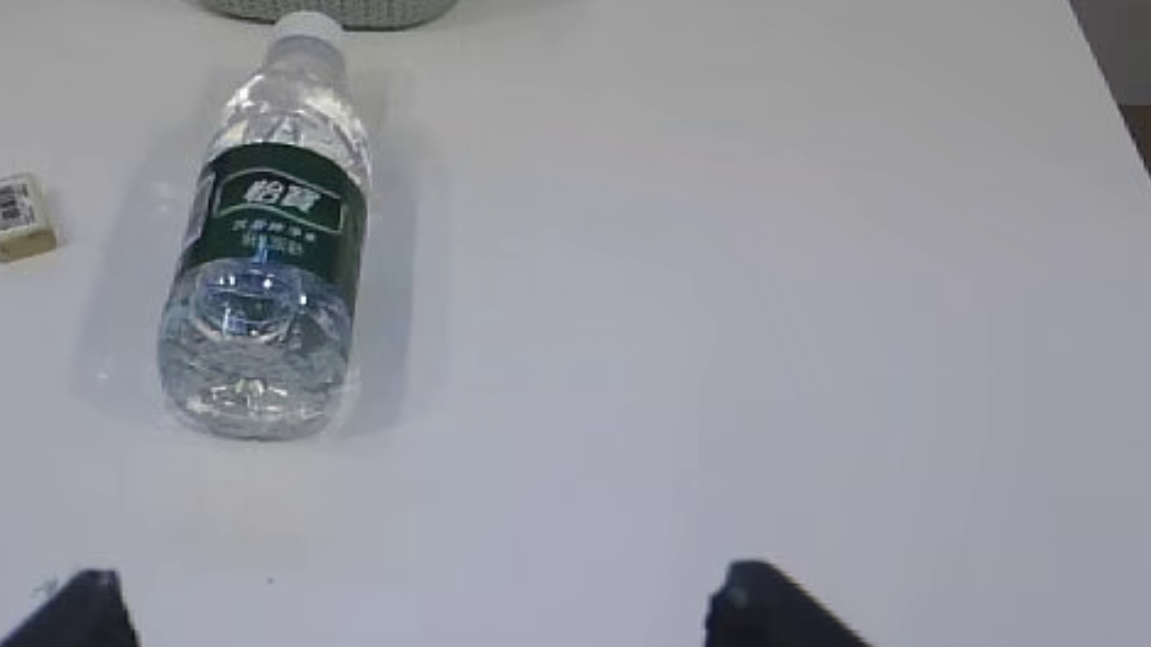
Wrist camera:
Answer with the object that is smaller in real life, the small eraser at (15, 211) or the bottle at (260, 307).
The small eraser.
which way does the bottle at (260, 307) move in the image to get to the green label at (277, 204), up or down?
Up.
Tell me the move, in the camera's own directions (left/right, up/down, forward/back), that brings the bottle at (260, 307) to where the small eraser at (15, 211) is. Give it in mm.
Left by 101 mm, up by 38 mm, forward by 82 mm.
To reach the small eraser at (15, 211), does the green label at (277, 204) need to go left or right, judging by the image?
Left.
